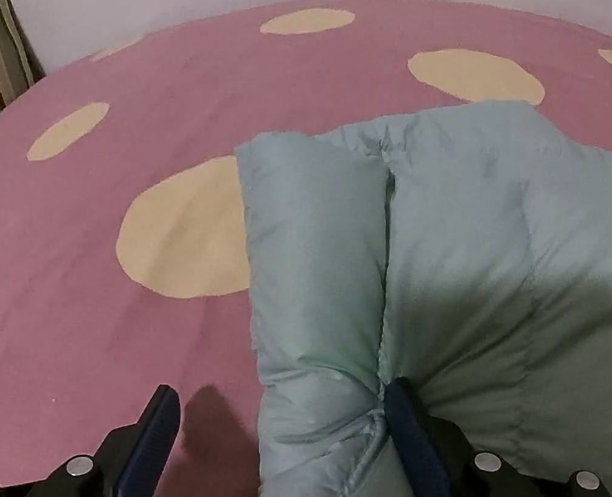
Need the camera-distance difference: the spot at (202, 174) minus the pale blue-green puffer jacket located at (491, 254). The offset in depth of the spot at (202, 174) relative to the pale blue-green puffer jacket located at (491, 254) is 0.082 m.
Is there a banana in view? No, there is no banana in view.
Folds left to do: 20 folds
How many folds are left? 20 folds
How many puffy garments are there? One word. One
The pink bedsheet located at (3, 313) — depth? The distance from the camera to the pink bedsheet located at (3, 313) is 0.160 m.
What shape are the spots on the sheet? The spots look round or oval.
